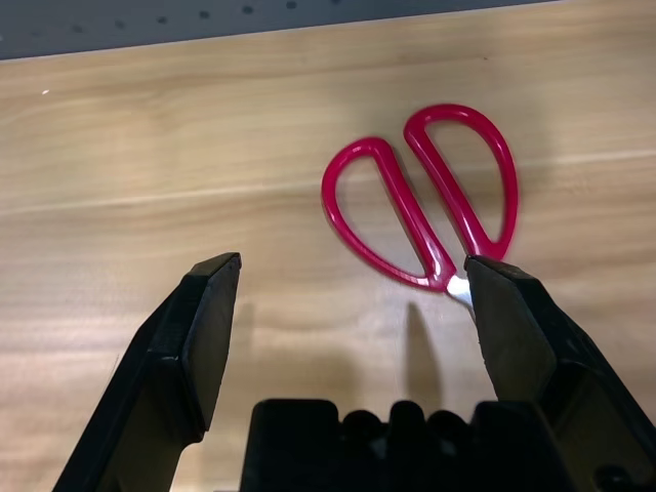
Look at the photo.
> Which is at a greater distance from the camera, pixel [615, 245] or pixel [285, 16]?
pixel [285, 16]
> From this vantage point, how far off is pixel [613, 254] (inches)? Roughly is fine.
7 inches
> What's the distance from my viewpoint to pixel [56, 219] (inches)? Roughly is fine.
8 inches
> Straight-line distance, pixel [613, 254] to pixel [288, 411] (inches)? Roughly is fine.
7 inches
> Camera-to-pixel [596, 286] range (inches)? Roughly is fine.
7 inches
> Tell me the distance from the viewpoint to pixel [460, 308]. I need it in inches. Roughly is fine.
7 inches
> How far apart, point to point, are pixel [285, 16] and pixel [56, 219] (inches)? Roughly is fine.
7 inches
> Is pixel [288, 411] less than 1 inch away from where the picture was taken?
no
